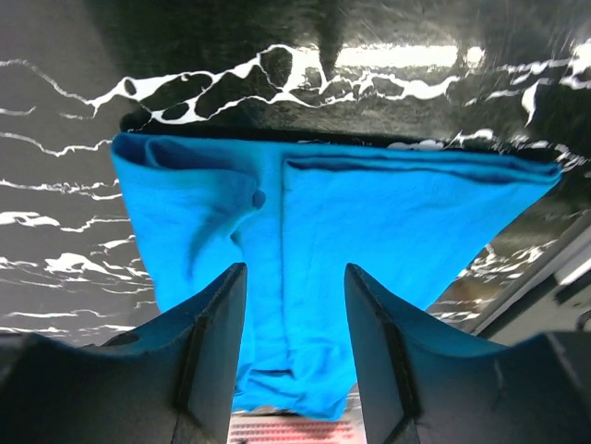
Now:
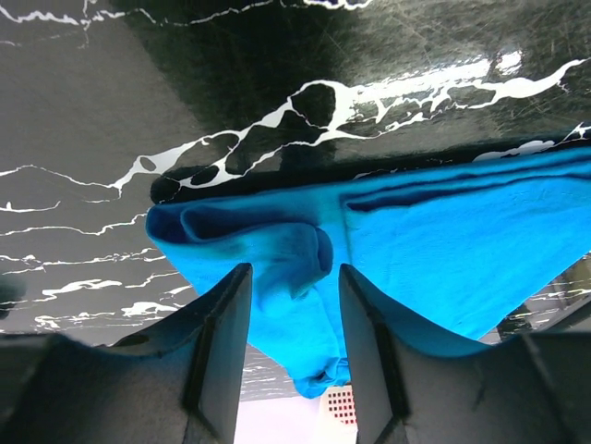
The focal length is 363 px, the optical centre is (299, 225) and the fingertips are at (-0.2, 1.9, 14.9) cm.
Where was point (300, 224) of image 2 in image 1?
[245, 175]
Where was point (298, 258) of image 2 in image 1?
[236, 210]
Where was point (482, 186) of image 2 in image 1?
[391, 168]
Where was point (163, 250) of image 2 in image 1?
[121, 173]
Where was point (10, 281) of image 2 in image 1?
out of view
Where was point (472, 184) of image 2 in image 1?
[384, 164]
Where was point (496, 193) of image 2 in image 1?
[401, 177]
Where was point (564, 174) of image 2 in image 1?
[448, 170]
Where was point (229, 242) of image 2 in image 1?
[183, 175]
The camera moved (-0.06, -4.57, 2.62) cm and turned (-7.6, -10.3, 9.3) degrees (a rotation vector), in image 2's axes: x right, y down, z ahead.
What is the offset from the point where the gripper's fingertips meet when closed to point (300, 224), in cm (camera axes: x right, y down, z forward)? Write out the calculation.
Same point in image 1: (245, 175)
Lens distortion: small
Corrected for the turn = (245, 175) rotated by (7.6, 10.3, -9.3) degrees = (299, 130)
Parallax in y = 130 - 224 = -94 px
Pixels from centre = 130 - 225 = -95 px
Depth = (focal length * move down - pixels from centre * move ahead) / parallax = (363 * (-4.57) - (-95) * 2.62) / (-94) = (-1658.91 - (-248.9)) / (-94) = -1410.01 / (-94) = 15.0 cm
Right of the camera = (x - centre x) * depth / focal length = (300 - 299) * 15.0 / 363 = 0.0 cm
Down from the camera = (y - centre y) * depth / focal length = (224 - 225) * 15.0 / 363 = 0.0 cm
From the fingertips = (right, down, depth) - fingertips = (0.0, 0.0, 15.0) - (-0.2, 1.9, 14.9) = (0.2, -1.9, 0.1) cm
Would closing now pinch that exact spot? no
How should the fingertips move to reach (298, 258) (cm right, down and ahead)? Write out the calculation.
Same point in image 1: (236, 210)
Lens distortion: small
Corrected for the turn = (236, 210) rotated by (7.6, 10.3, -9.3) degrees = (296, 167)
Parallax in y = 167 - 258 = -91 px
Pixels from centre = 167 - 225 = -58 px
Depth = (focal length * move down - pixels from centre * move ahead) / parallax = (363 * (-4.57) - (-58) * 2.62) / (-91) = (-1658.91 - (-151.96)) / (-91) = -1506.95 / (-91) = 16.6 cm
Right of the camera = (x - centre x) * depth / focal length = (298 - 299) * 16.6 / 363 = 0.0 cm
Down from the camera = (y - centre y) * depth / focal length = (258 - 225) * 16.6 / 363 = 1.5 cm
From the fingertips = (right, down, depth) - fingertips = (0.0, 1.5, 16.6) - (-0.2, 1.9, 14.9) = (0.2, -0.4, 1.7) cm
Would closing now pinch that exact spot? maybe
